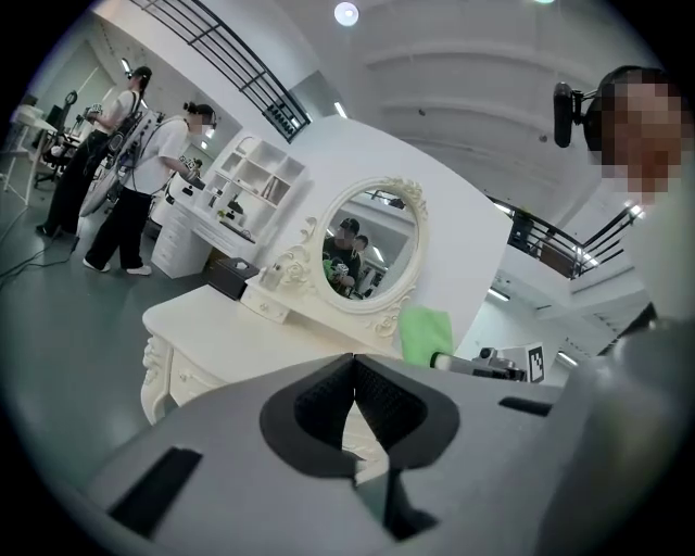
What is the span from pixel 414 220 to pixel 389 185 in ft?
0.784

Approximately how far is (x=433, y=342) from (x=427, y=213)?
76.4 centimetres

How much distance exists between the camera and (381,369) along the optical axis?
0.081 metres

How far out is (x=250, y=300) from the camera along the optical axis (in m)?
0.516

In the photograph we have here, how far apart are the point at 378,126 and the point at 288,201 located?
4.288 meters

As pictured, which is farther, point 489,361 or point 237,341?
point 237,341

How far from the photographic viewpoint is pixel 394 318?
0.808 metres

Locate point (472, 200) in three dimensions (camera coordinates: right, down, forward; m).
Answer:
(0.968, -0.594, 1.049)

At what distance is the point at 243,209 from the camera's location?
2.572 meters

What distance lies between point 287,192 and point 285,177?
0.230 meters

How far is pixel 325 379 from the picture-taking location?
7.1 cm

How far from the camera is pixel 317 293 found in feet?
2.283

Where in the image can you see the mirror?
(365, 254)

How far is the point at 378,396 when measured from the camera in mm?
76

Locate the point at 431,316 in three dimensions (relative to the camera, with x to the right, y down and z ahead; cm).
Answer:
(10.5, 5.3, 19.5)

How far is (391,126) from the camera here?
3703mm

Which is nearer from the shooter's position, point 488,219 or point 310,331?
point 310,331

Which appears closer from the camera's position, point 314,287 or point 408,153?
point 314,287
